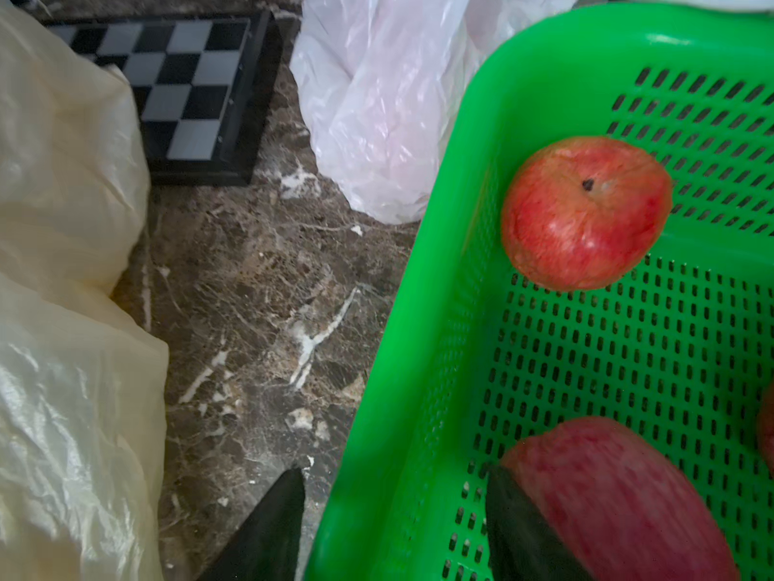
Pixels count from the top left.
**If the robot picked up the green basket at (727, 91) and carried it over to the apple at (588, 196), would it move up or down in the image?**
Down

**Image-frame direction for moving the apple into line with the gripper: left or right?**
Left

**For the gripper to distance itself from the green basket at (727, 91), does it need to move left or right?**
Left

